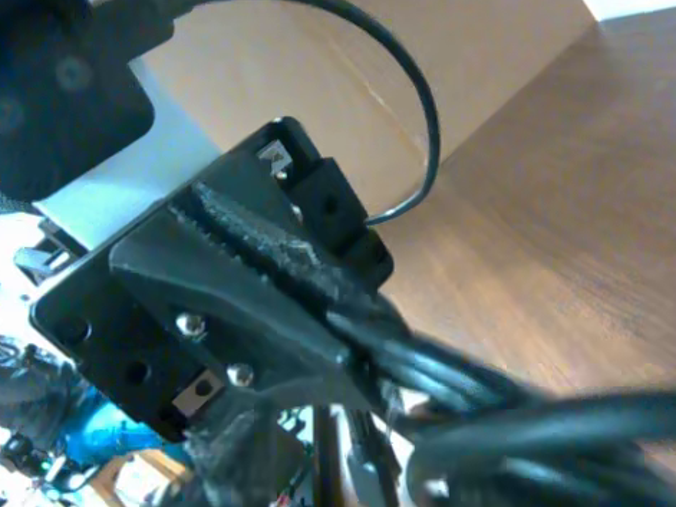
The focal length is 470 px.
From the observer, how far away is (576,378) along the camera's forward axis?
354mm

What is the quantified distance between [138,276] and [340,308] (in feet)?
0.18

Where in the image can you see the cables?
(432, 140)

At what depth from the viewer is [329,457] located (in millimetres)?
516

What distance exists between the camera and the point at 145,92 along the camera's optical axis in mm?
129

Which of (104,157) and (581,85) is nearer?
(104,157)

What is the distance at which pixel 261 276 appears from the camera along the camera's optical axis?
10.2cm

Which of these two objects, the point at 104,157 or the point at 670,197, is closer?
the point at 104,157

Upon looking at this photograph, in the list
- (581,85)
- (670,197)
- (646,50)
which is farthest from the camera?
(581,85)

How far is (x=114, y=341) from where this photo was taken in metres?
0.13

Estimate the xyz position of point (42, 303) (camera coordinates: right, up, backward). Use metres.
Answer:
(-0.074, -0.013, -0.120)

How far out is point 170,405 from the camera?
147 mm

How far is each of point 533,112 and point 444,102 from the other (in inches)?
7.48

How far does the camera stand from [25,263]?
0.25m

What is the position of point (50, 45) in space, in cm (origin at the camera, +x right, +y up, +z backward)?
(-6.6, 4.8, -11.1)

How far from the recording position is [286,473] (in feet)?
1.55

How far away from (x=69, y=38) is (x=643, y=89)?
0.67 meters
